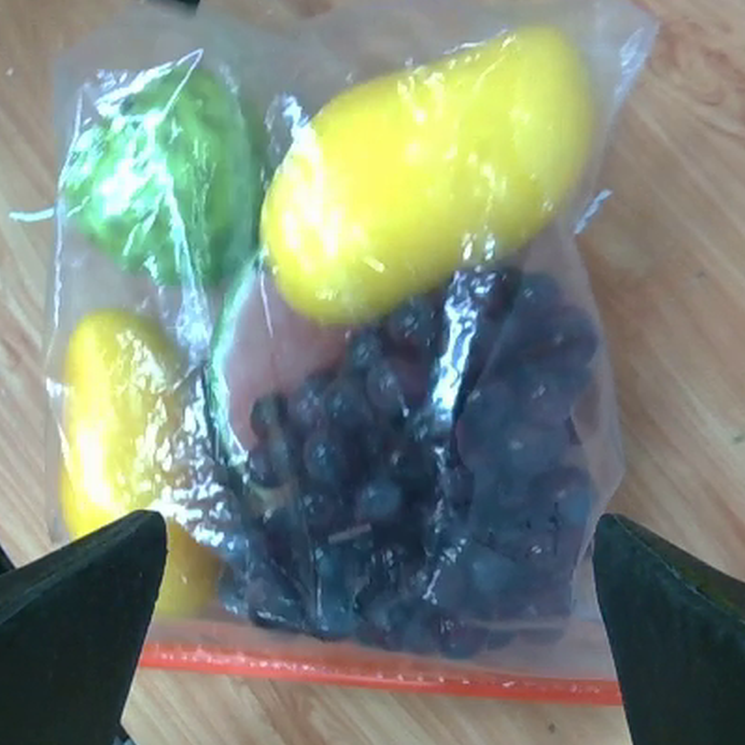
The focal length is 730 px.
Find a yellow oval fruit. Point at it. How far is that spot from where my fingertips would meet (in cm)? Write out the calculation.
Where the fingertips would meet: at (375, 533), depth ≈ 14.9 cm
Yellow oval fruit: at (426, 172), depth ≈ 20.8 cm
Ahead = object depth - fingertip depth = 20.8 - 14.9 = 5.9 cm
Right of the fingertips ≈ 1.2 cm
Down from the fingertips ≈ -9.6 cm
Distance = √(ahead² + right² + down²) = √(5.9² + 1.2² + (-9.6)²) = 11.3 cm
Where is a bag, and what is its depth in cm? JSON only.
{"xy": [327, 348], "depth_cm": 22.8}
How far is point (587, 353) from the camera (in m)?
0.222
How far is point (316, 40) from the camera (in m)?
0.321
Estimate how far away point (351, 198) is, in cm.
20.9
